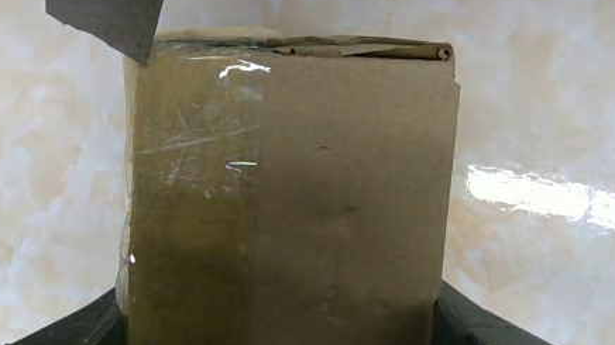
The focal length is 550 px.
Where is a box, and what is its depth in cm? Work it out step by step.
Pixel: (278, 280)
Edge pixels: (119, 282), (434, 297)
Size in pixels = sqrt((434 - 119)^2 + (297 - 282)^2) = 315 px
Real size ≈ 6.3 cm
Depth = focal length * real size / size in pixels = 550 * 6.3 / 315 = 11.0 cm
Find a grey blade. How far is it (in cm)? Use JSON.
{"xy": [116, 10], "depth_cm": 8.9}
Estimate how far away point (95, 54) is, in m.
0.220
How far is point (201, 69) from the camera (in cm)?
10.0
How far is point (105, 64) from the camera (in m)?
0.220
